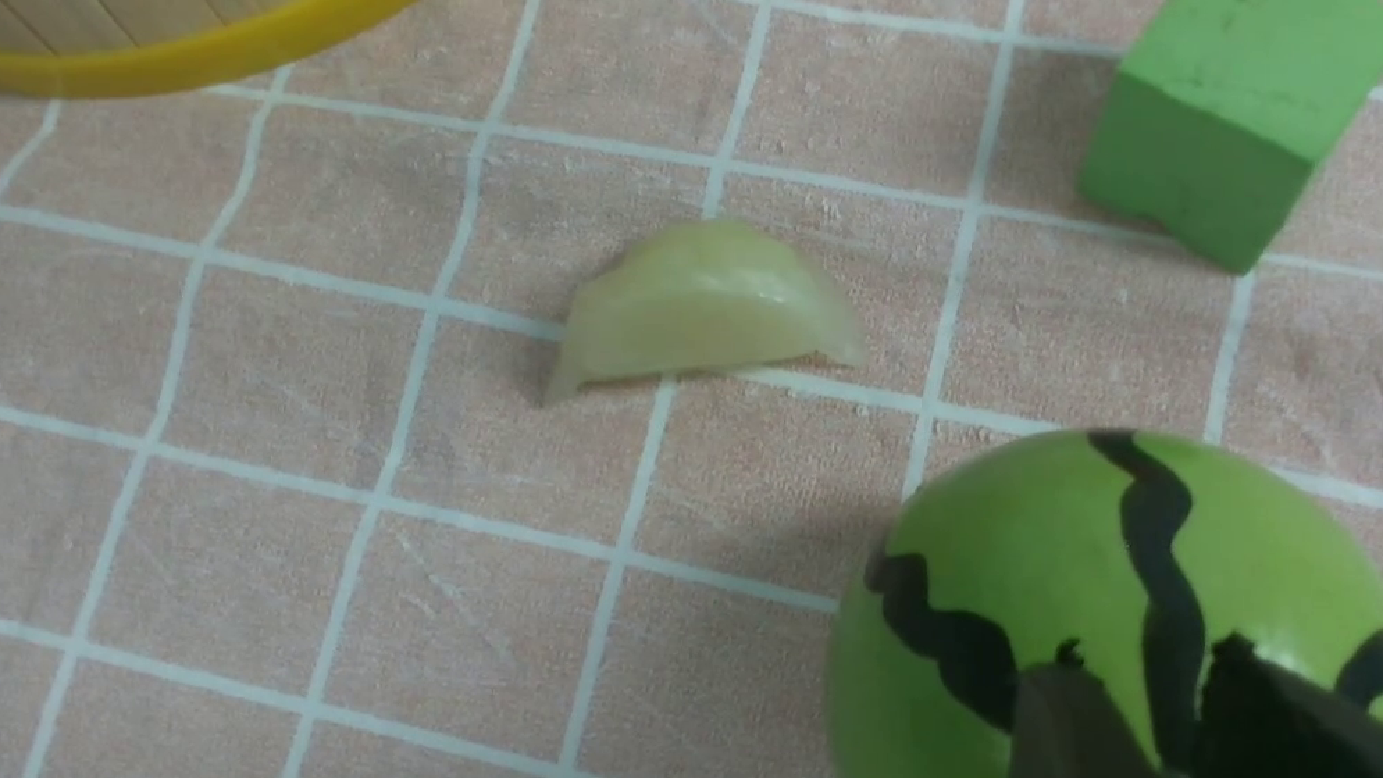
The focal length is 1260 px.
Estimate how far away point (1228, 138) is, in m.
0.20
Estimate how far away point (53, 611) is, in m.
0.24
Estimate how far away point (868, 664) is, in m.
0.17
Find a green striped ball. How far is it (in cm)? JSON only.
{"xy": [1052, 584], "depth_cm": 15.1}
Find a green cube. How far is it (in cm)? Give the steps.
Location: (1240, 97)
Edge pixels: (1141, 36), (1326, 159)
Span in pixels = sqrt((1326 - 1141)^2 + (159 - 36)^2) = 222 px
Real span: about 3.5 cm
Distance = focal length * real span / span in pixels = 1260 * 3.5 / 222 = 19.9 cm
